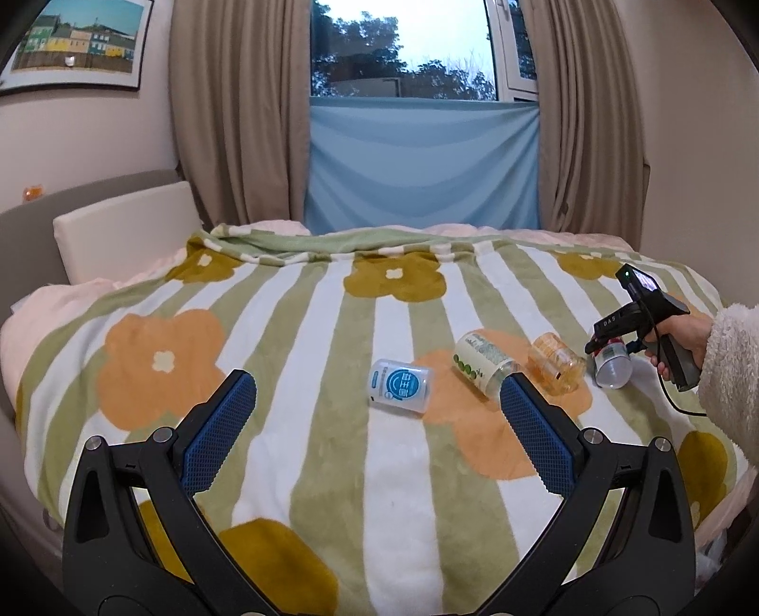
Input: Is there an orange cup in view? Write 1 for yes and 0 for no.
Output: 1
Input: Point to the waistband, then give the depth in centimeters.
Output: No waistband visible
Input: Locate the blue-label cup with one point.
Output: column 401, row 389
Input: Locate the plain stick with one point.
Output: Plain stick not visible
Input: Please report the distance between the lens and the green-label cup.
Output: Around 39.5 centimeters
